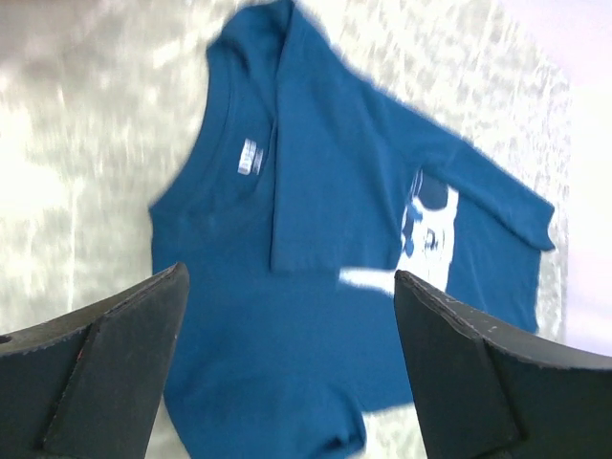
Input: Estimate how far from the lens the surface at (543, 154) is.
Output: Maybe 67.4 cm.
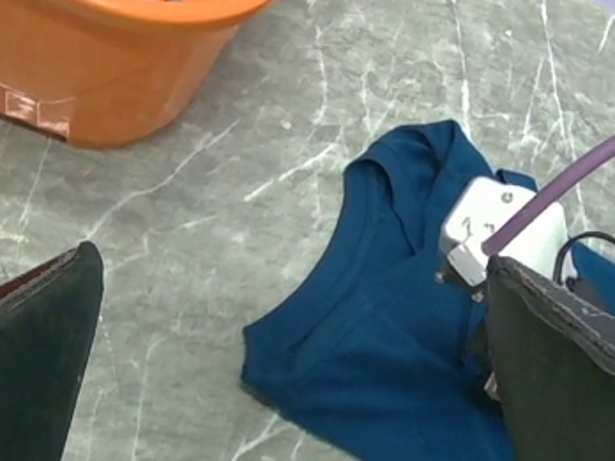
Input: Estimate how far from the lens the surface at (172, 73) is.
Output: Maybe 32.4 cm.
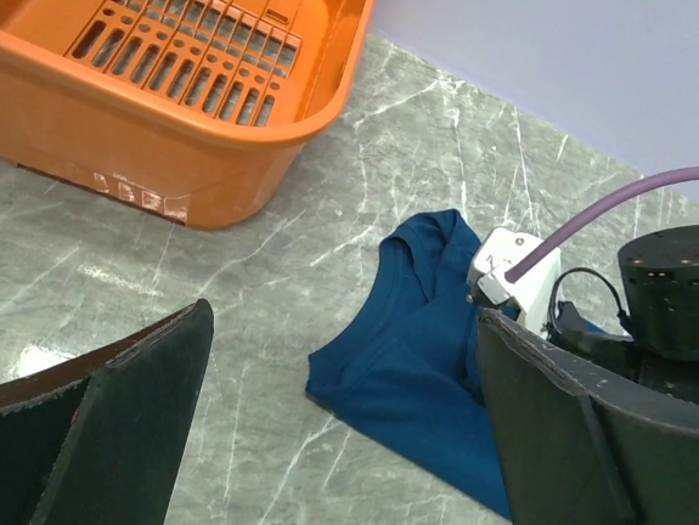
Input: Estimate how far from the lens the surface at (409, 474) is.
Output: Maybe 39.3 cm.
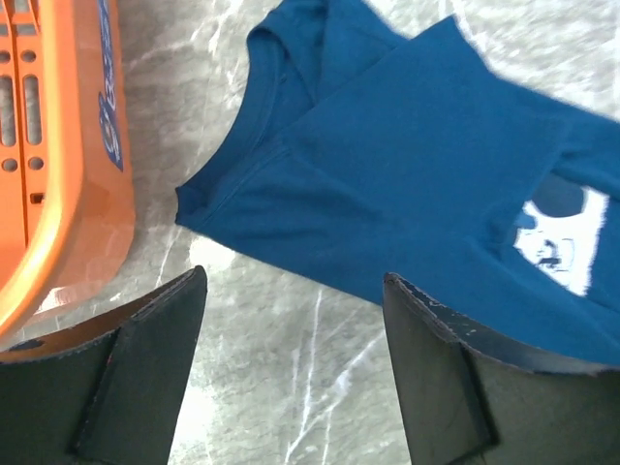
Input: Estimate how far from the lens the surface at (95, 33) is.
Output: Maybe 18.5 cm.
